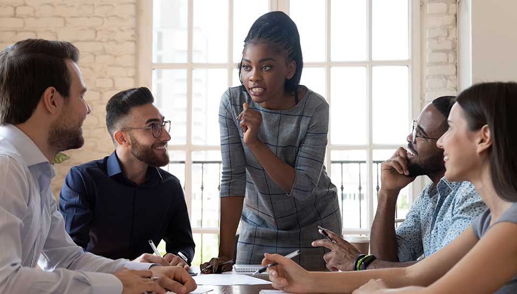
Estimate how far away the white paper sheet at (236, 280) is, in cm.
163.5
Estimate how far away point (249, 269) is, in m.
1.889
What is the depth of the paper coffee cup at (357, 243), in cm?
205.1
